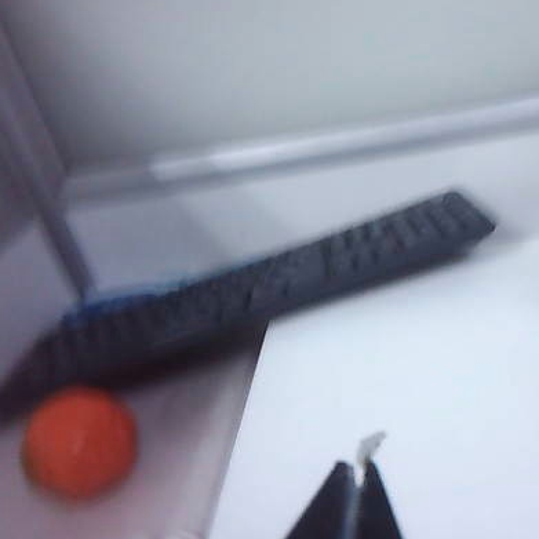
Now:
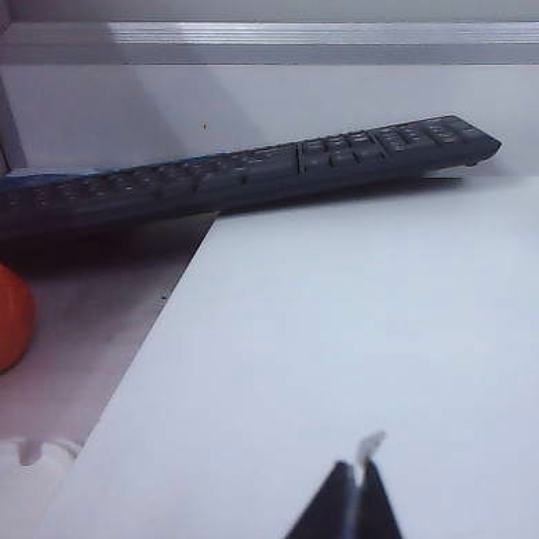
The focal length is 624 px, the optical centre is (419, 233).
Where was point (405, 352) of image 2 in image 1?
[437, 434]
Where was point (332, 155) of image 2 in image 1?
[355, 255]
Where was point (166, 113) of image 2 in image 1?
[208, 228]
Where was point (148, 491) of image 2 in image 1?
out of view
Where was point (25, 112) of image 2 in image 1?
[90, 248]
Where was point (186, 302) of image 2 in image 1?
[259, 413]
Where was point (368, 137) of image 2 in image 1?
[383, 228]
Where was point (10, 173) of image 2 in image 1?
[85, 299]
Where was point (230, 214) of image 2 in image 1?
[281, 314]
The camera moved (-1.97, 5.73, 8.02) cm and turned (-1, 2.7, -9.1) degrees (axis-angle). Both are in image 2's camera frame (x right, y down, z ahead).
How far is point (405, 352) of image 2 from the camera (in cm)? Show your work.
Match in image 1: (437, 434)
Lens distortion: small
Without the rotation = (437, 434) rotated by (1, -2.7, 9.1) degrees = (377, 420)
Disparity in y = 420 - 352 = 68 px
Pixels from centre = 420 - 233 = 187 px
Depth = (focal length × move down - pixels from centre × move ahead) / disparity = (624 × 5.73 - 187 × 8.02) / 68 = (3575.52 - 1499.74) / 68 = 2075.78 / 68 = 30.5 cm
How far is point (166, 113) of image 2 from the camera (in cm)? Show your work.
Match in image 1: (208, 228)
Lens distortion: small
Without the rotation = (208, 228) rotated by (1, -2.7, 9.1) degrees = (179, 181)
Disparity in y = 181 - 113 = 68 px
Pixels from centre = 181 - 233 = -52 px
Depth = (focal length × move down - pixels from centre × move ahead) / disparity = (624 × 5.73 - (-52) × 8.02) / 68 = (3575.52 - (-417.04)) / 68 = 3992.56 / 68 = 58.7 cm
